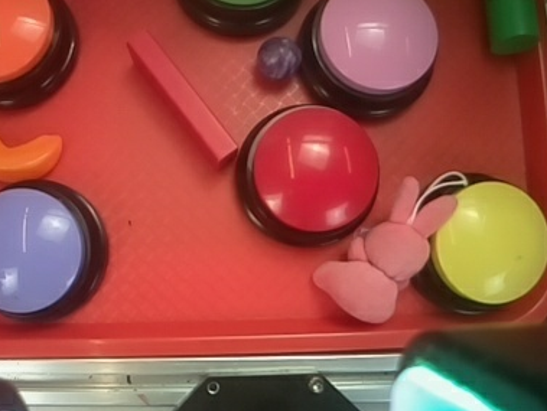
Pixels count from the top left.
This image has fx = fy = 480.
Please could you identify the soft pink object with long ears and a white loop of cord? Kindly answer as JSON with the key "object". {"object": "plush bunny"}
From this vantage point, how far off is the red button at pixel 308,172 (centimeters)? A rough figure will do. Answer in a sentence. The camera sees the red button at pixel 308,172 at a depth of 27 cm.
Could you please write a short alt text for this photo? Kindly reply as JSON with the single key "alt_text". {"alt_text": "A red tray seen from above, holding colourful round buttons with black bases, a pink plush bunny and a few small objects."}
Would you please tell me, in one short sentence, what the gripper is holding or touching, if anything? The gripper does not appear to be holding or touching anything.
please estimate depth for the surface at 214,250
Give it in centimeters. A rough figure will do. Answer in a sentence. From where the picture was taken, the surface at 214,250 is about 29 cm away.
